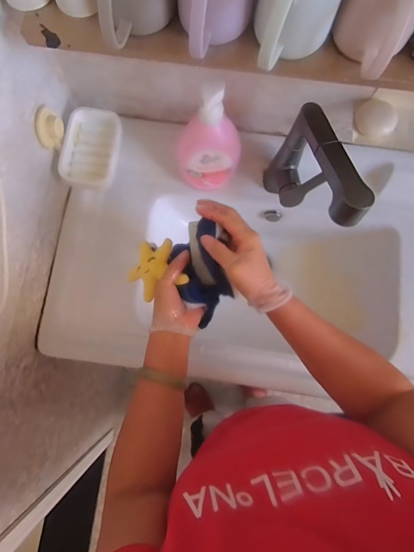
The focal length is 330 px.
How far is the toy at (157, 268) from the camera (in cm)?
47.3
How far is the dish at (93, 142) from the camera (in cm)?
56.4
